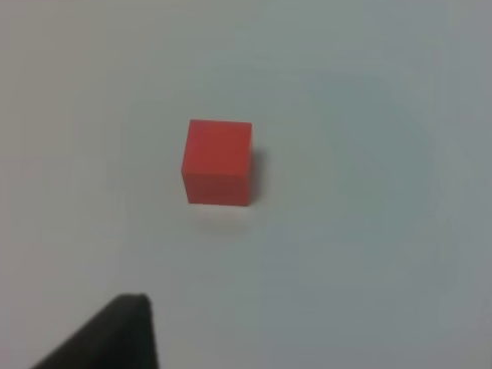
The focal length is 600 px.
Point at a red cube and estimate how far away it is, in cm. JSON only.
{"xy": [215, 169], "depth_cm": 37.3}
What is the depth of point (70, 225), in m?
0.388
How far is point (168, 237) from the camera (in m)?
0.384
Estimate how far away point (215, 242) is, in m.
0.383
